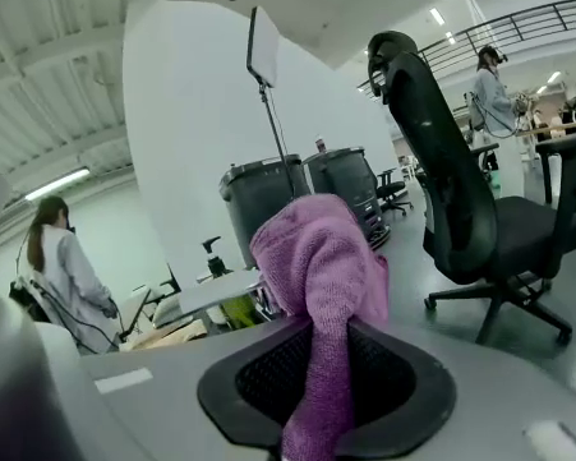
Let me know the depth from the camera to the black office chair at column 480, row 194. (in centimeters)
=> 31.6 centimeters
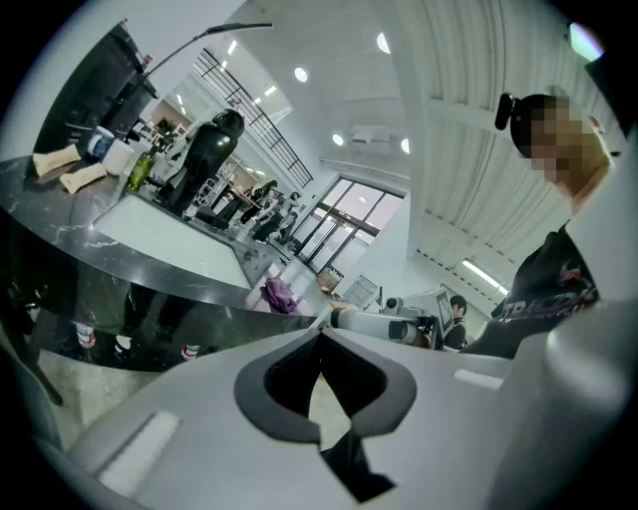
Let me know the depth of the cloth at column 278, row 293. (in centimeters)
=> 49.2 centimeters
